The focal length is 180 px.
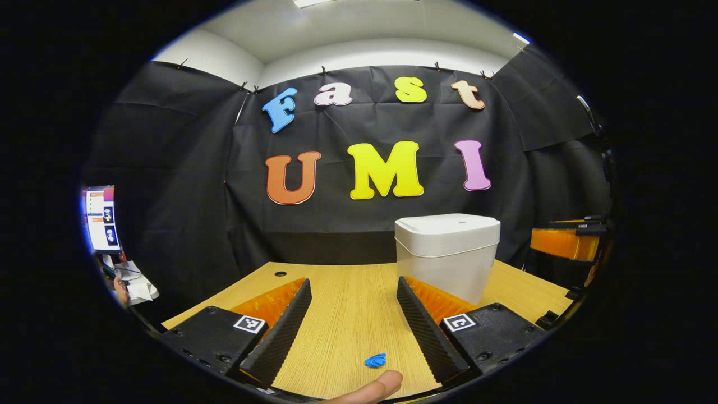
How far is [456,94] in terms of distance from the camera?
2.407 ft

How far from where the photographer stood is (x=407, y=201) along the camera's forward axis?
750mm

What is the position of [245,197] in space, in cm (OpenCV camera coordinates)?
(-55.4, -4.6, 78.1)

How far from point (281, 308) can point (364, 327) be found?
1.104ft

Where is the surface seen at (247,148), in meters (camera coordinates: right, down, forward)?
(-0.585, -0.345, 0.796)

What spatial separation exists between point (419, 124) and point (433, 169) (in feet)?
0.916

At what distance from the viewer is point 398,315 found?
0.359m

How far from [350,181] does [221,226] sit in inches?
28.10

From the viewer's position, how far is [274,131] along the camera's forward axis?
807mm

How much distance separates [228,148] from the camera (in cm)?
78.2

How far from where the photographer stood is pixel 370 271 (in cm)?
66.1

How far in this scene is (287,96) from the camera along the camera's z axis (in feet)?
2.652

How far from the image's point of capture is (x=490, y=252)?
240mm

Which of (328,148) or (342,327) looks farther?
(328,148)

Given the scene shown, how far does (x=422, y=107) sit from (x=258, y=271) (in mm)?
1187

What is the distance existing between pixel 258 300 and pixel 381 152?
0.789m

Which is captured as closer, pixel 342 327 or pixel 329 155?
pixel 342 327

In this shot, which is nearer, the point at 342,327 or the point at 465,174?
the point at 342,327

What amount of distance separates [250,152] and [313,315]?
2.917 feet

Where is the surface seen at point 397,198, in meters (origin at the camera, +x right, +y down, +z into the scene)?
(0.178, -0.034, 0.754)

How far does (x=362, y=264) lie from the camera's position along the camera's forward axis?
29.28 inches
